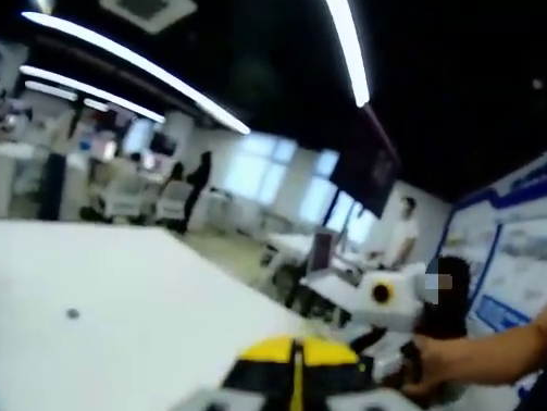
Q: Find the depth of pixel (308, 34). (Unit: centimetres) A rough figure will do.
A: 192 cm.
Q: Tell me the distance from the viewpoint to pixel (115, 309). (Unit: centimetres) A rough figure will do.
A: 43 cm.
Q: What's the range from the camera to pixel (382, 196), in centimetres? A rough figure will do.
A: 106 cm.
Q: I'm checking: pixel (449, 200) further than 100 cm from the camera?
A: Yep.
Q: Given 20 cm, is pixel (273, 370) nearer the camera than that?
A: Yep.
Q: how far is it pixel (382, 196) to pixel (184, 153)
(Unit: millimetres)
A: 5589 mm.
